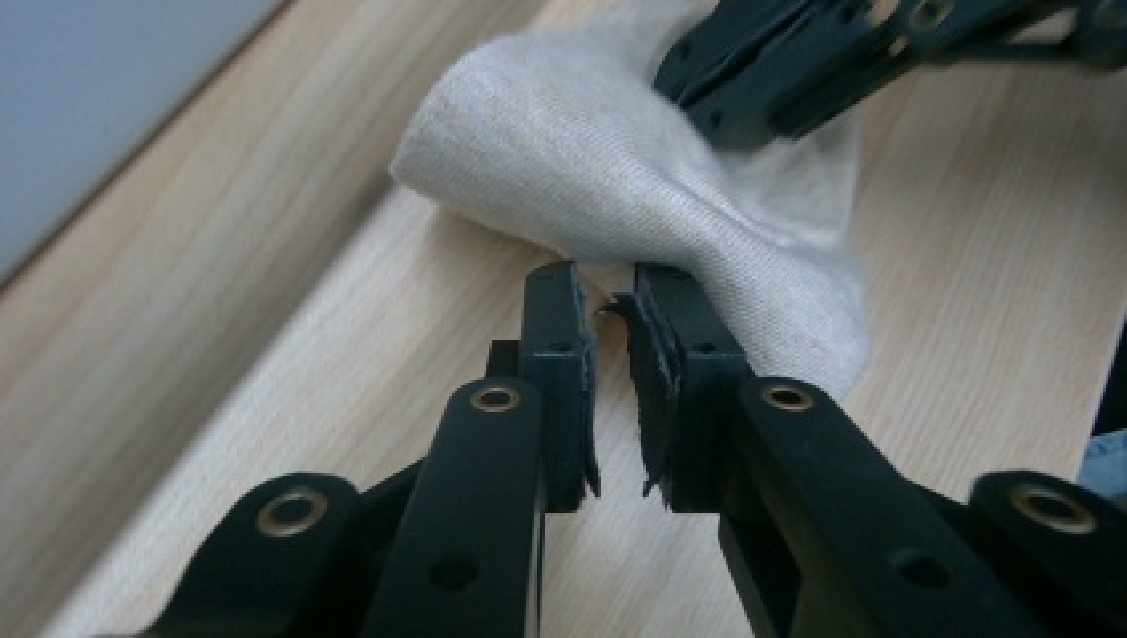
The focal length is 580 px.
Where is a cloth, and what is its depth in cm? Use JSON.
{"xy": [548, 150], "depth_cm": 8.7}
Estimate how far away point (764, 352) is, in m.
0.086
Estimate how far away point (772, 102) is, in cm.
10.4
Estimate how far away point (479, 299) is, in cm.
12.4
